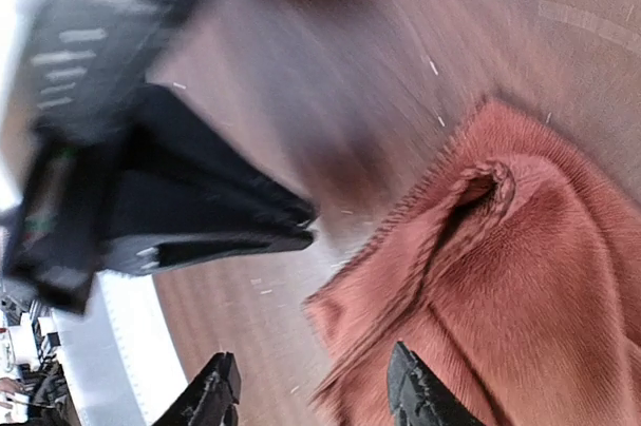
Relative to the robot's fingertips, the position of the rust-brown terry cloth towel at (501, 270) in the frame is higher.
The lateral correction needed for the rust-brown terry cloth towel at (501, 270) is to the right.
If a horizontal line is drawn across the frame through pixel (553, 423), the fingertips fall above it.
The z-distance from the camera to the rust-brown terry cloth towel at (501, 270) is 126 millimeters.
